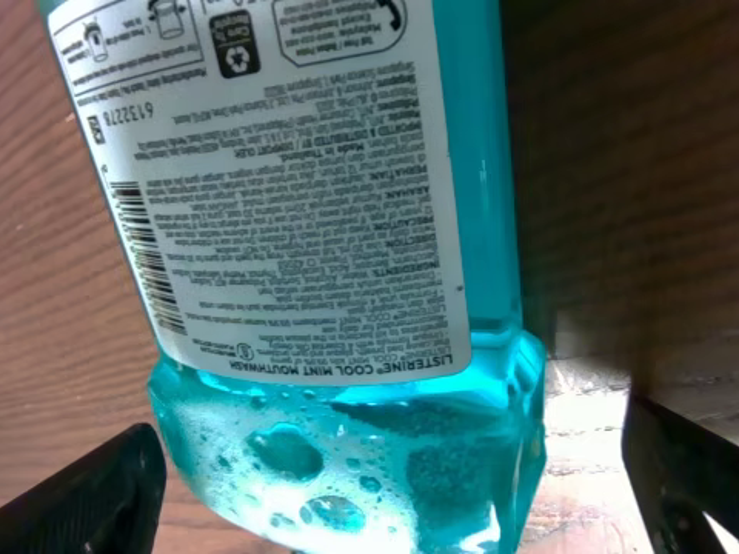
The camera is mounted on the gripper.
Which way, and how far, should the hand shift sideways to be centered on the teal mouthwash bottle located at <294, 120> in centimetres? left 1.0 cm
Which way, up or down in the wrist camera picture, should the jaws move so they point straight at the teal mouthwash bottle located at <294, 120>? up
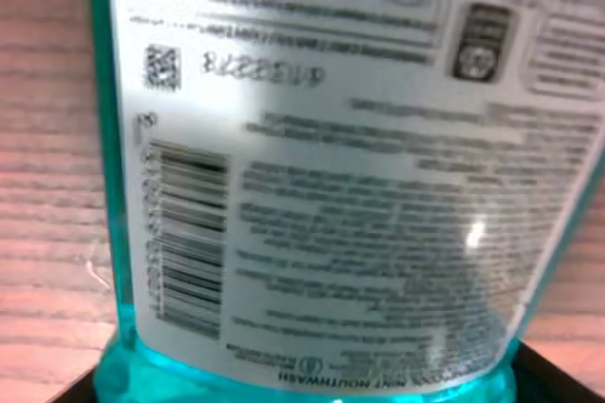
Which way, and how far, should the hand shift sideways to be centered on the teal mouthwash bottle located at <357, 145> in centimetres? right 0.7 cm
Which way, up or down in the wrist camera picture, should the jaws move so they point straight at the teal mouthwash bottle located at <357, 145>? up
